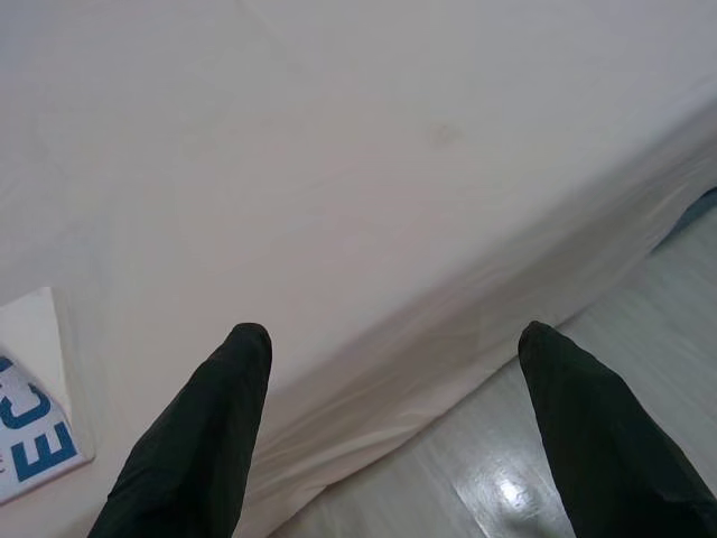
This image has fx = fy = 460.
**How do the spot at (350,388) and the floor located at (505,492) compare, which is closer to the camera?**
The spot at (350,388) is in front.

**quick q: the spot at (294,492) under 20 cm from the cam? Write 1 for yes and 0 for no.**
0

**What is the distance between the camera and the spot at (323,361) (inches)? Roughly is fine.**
Roughly 13 in from the viewpoint.

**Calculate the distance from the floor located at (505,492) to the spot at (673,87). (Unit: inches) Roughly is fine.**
I'd say 21 in.

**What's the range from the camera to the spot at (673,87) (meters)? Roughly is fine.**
0.39 m from the camera.

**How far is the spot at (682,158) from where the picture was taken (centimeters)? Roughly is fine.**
Its depth is about 39 cm.

